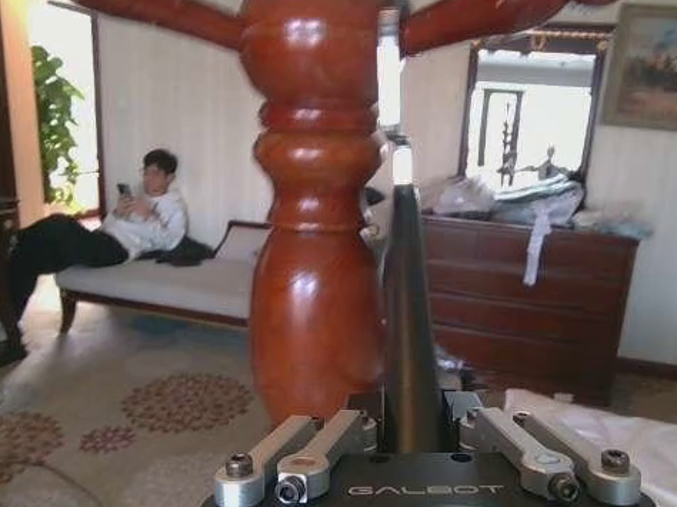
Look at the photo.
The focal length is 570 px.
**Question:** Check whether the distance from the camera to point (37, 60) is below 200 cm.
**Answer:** No.

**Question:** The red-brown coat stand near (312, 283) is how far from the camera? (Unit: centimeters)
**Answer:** 31.4 cm.

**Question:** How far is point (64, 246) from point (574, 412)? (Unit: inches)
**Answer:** 113.8 in.

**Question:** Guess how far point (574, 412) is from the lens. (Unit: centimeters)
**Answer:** 139.0 cm.

